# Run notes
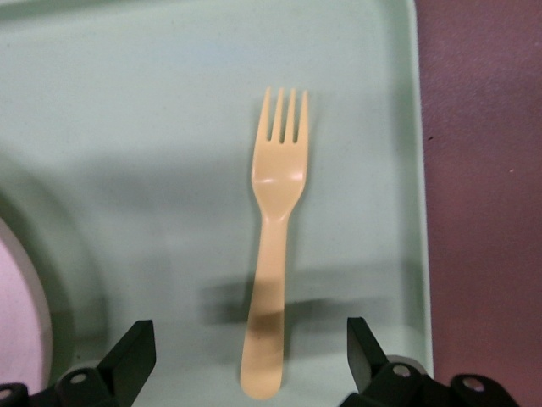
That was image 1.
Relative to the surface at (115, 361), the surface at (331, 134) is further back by 0.034m.
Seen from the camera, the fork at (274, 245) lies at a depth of 0.154m.
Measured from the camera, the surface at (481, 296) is 0.162m away.
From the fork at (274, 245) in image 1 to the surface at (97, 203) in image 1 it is 0.092m.
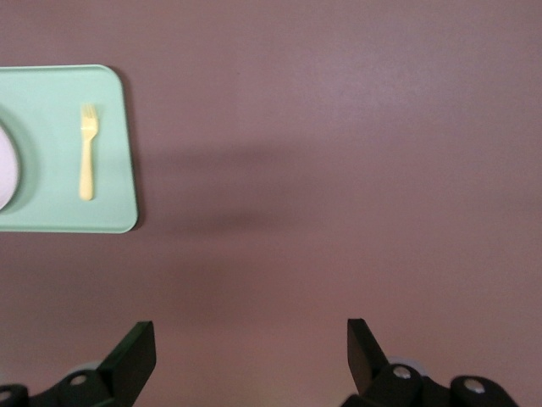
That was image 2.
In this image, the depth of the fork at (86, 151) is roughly 0.525m.
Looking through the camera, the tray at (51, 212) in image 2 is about 0.562m away.
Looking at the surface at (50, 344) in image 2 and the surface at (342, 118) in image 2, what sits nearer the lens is the surface at (342, 118) in image 2.
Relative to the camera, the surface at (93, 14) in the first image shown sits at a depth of 0.147m.
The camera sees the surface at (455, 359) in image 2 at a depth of 0.566m.
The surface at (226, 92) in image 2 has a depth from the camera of 0.485m.
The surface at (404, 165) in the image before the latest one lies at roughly 0.149m from the camera.
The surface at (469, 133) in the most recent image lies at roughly 0.467m from the camera.
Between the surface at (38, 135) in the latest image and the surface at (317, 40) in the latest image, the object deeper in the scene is the surface at (38, 135) in the latest image.
